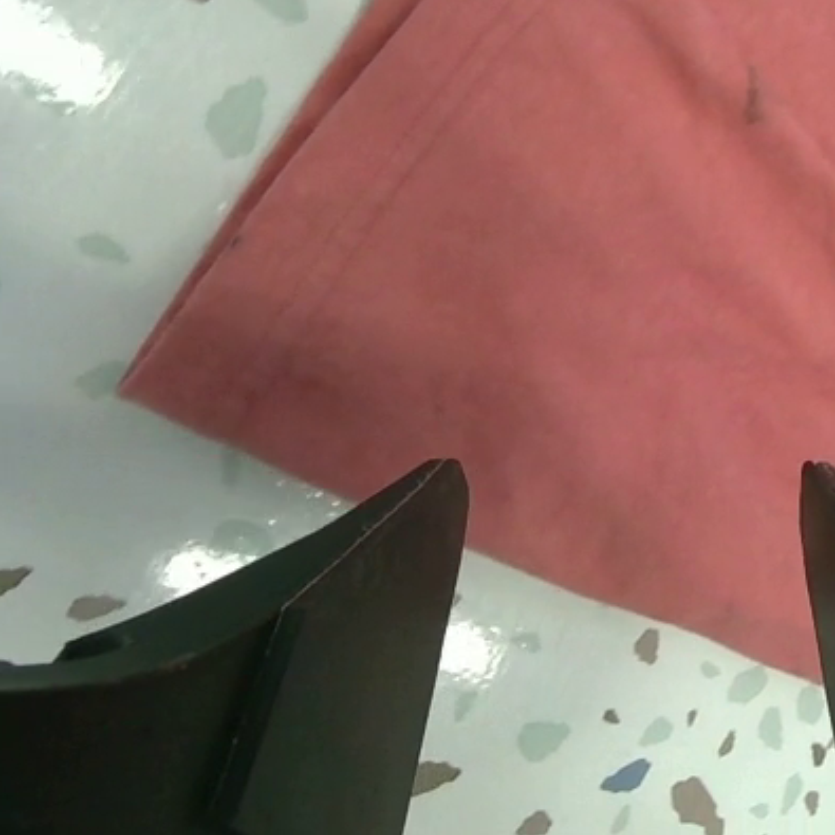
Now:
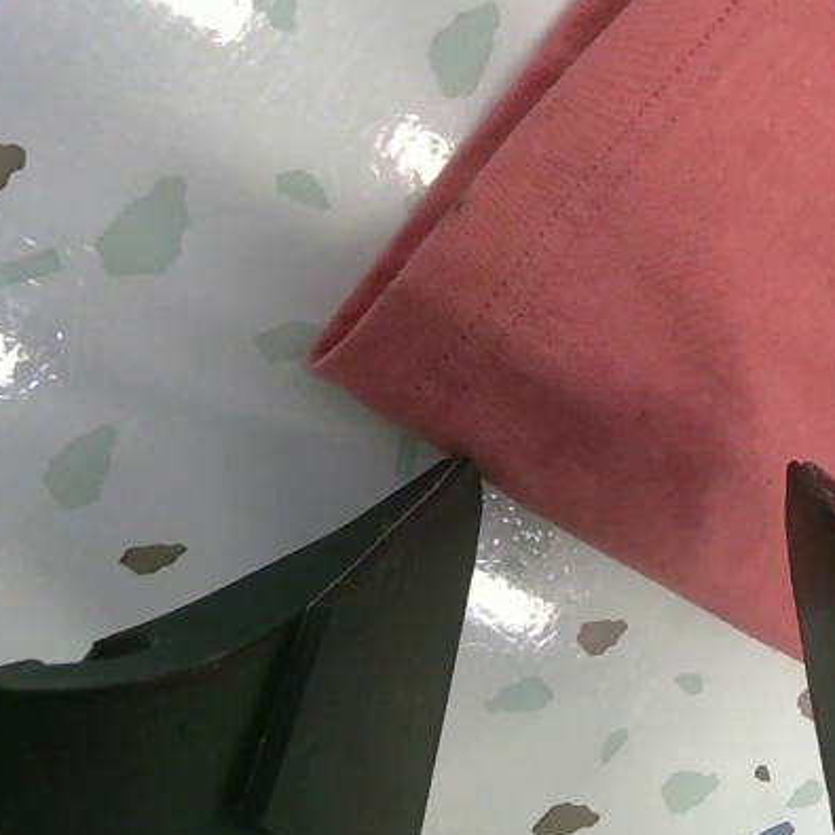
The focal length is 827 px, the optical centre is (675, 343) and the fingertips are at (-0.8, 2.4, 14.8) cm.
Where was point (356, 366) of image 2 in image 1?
[156, 387]
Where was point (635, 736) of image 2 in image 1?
[484, 694]
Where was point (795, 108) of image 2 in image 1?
[540, 134]
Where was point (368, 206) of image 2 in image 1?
[164, 256]
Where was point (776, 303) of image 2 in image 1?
[547, 299]
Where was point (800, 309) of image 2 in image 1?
[570, 302]
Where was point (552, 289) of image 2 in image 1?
[332, 306]
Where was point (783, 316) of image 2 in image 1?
[555, 309]
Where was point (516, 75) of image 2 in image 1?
[283, 132]
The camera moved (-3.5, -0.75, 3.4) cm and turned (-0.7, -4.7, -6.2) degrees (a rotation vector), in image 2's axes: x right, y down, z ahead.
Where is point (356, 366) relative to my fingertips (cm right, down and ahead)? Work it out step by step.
In image 1: (156, 387)
Lens distortion: small
Corrected for the turn = (156, 387) rotated by (0.7, 4.7, 6.2) degrees = (245, 325)
Parallax in x = 245 − 356 = -111 px
Pixels from centre = 245 − 675 = -430 px
Depth = (focal length × move right − pixels from centre × move ahead) / parallax = (827 × (-3.5) − (-430) × 3.4) / (-111) = (-2894.5 − (-1462)) / (-111) = -1432.5 / (-111) = 12.9 cm
Right of the camera = (x − centre x) × depth / focal length = (356 − 675) × 12.9 / 827 = -5.0 cm
Down from the camera = (y − centre y) × depth / focal length = (366 − 343) × 12.9 / 827 = 0.4 cm
From the fingertips = (right, down, depth) − fingertips = (-5.0, 0.4, 12.9) − (-0.8, 2.4, 14.8) = (-4.2, -2.0, -1.9) cm
Between the fingers? no
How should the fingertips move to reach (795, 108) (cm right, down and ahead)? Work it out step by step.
In image 1: (540, 134)
Lens distortion: small
Corrected for the turn = (540, 134) rotated by (0.7, 4.7, 6.2) degrees = (632, 115)
Parallax in x = 632 − 795 = -163 px
Pixels from centre = 632 − 675 = -43 px
Depth = (focal length × move right − pixels from centre × move ahead) / parallax = (827 × (-3.5) − (-43) × 3.4) / (-163) = (-2894.5 − (-146.2)) / (-163) = -2748.3 / (-163) = 16.9 cm
Right of the camera = (x − centre x) × depth / focal length = (795 − 675) × 16.9 / 827 = 2.5 cm
Down from the camera = (y − centre y) × depth / focal length = (108 − 343) × 16.9 / 827 = -4.8 cm
From the fingertips = (right, down, depth) − fingertips = (2.5, -4.8, 16.9) − (-0.8, 2.4, 14.8) = (3.3, -7.2, 2.1) cm
Between the fingers? no
